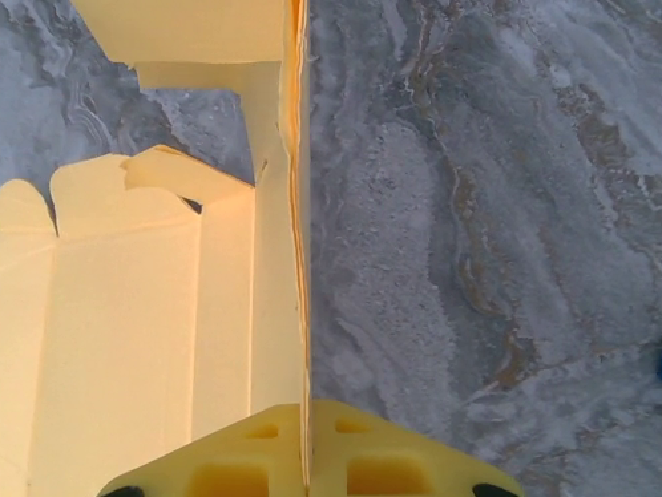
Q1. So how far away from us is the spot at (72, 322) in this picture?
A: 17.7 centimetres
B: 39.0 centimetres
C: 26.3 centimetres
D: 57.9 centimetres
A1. C

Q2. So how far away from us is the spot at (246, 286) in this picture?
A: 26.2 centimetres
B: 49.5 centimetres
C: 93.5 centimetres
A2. A

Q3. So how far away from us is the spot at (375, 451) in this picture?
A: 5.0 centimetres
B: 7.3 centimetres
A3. B

